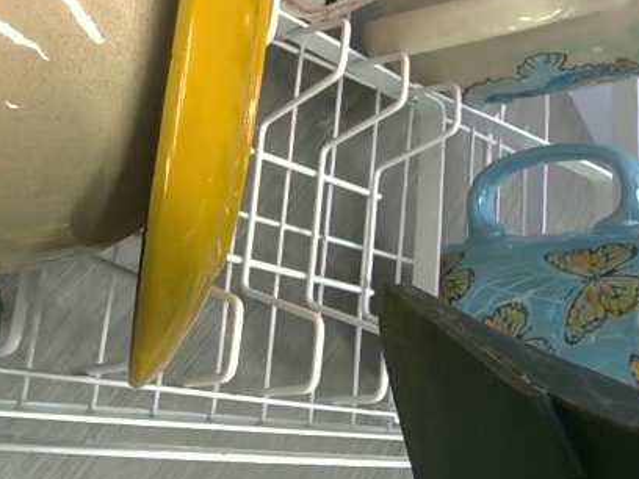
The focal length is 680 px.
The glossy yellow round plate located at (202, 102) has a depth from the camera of 11.9 centimeters.
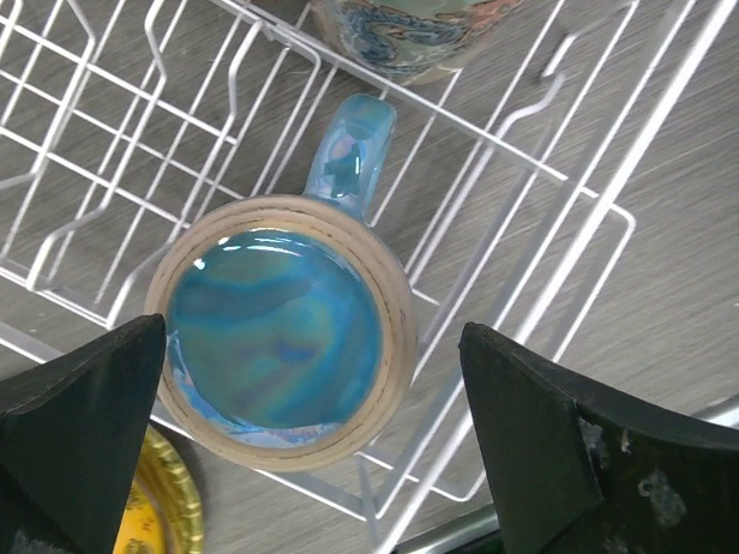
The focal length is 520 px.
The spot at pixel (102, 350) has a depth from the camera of 10.8 centimeters.
